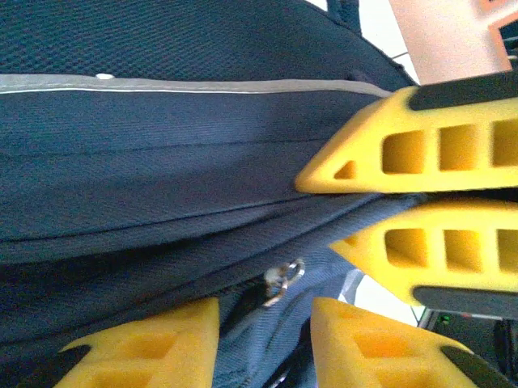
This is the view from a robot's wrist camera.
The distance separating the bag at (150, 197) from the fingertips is 4.6cm.
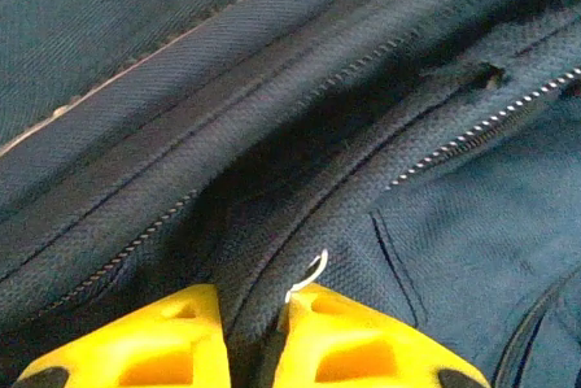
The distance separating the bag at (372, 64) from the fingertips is 5.2cm.
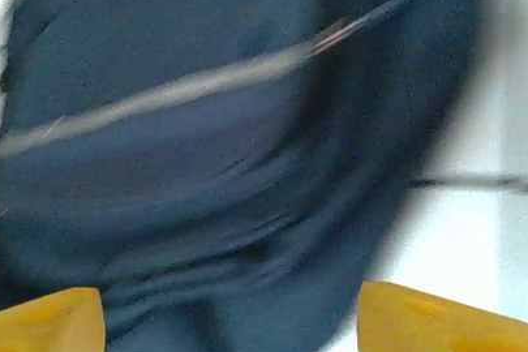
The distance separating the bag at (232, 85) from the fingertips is 14.8cm.
